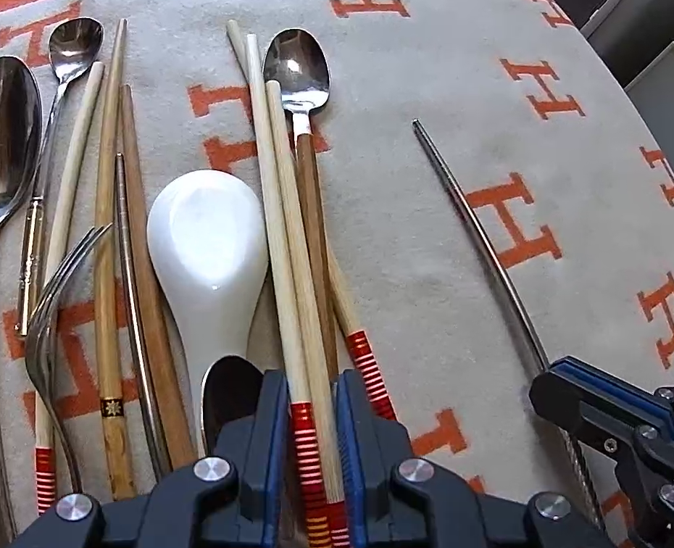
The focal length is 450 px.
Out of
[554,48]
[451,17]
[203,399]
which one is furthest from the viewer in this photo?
[554,48]

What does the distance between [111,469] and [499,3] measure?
33.5cm

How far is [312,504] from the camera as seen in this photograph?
0.108m

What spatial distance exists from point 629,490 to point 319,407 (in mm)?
97

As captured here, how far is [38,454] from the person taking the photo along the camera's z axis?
0.341 feet

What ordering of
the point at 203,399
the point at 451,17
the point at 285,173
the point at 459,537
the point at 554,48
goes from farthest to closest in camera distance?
the point at 554,48 → the point at 451,17 → the point at 285,173 → the point at 203,399 → the point at 459,537

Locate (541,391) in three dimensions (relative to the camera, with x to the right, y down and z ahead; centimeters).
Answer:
(7.5, 4.2, 14.6)

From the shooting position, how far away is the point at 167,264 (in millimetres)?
124

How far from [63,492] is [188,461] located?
43 millimetres

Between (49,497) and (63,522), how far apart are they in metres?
0.062

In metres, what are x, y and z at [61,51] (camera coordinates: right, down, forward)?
(-0.117, -0.097, 0.147)

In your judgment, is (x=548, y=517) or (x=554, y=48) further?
(x=554, y=48)

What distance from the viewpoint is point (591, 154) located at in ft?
0.720

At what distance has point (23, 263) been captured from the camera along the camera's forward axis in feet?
0.395

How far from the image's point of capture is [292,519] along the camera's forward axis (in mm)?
114

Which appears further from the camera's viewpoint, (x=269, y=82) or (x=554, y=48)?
(x=554, y=48)

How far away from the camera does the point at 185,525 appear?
6.3 centimetres

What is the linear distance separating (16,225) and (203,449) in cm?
10.2

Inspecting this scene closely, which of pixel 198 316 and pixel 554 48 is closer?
pixel 198 316

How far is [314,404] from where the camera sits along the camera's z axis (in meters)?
0.119

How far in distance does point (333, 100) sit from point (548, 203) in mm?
111

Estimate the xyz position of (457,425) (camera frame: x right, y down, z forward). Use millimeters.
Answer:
(43, 53, 147)

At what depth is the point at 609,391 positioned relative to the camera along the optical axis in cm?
13.1
